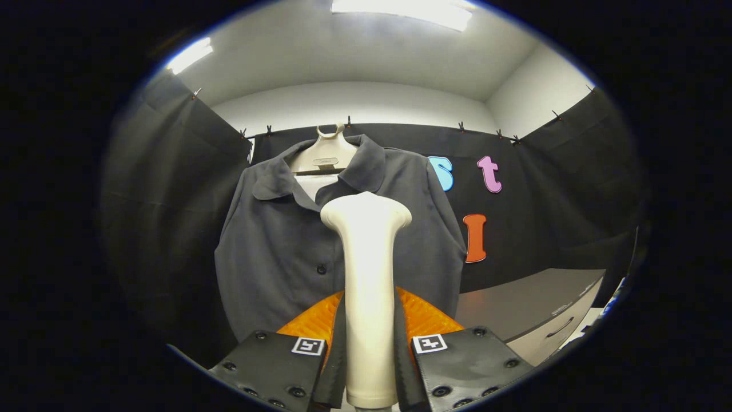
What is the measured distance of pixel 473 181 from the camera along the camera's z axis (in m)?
1.06

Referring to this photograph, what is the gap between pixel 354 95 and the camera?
183.0cm

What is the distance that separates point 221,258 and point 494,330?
54.3 cm

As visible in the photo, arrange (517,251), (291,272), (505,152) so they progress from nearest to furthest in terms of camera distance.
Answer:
(291,272)
(517,251)
(505,152)

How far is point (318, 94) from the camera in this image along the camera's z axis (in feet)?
5.94

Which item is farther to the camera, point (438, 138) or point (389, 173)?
point (438, 138)

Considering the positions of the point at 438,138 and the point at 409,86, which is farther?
the point at 409,86

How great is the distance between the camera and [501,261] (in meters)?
0.95

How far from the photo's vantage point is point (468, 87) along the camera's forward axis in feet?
5.83

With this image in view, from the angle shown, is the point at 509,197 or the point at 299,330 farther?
the point at 509,197

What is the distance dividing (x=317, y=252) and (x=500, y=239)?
1154 millimetres

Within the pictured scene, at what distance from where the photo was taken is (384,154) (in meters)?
0.35

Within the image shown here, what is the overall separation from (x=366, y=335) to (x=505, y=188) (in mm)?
1387

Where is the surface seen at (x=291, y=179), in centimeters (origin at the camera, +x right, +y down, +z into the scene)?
(-14.5, -7.0, 31.4)

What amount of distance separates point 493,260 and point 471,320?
0.84 meters

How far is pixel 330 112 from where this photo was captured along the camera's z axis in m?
1.74

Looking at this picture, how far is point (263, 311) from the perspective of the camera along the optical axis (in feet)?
0.81

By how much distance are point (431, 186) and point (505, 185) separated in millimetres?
1122

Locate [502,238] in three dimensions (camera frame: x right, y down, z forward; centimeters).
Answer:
(84.8, 18.7, 98.4)

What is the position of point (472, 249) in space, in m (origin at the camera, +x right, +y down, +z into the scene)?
(0.591, 0.243, 0.971)

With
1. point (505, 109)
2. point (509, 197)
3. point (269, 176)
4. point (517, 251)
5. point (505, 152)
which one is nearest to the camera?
point (269, 176)

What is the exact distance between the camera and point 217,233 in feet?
2.29

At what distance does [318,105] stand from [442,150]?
1593mm
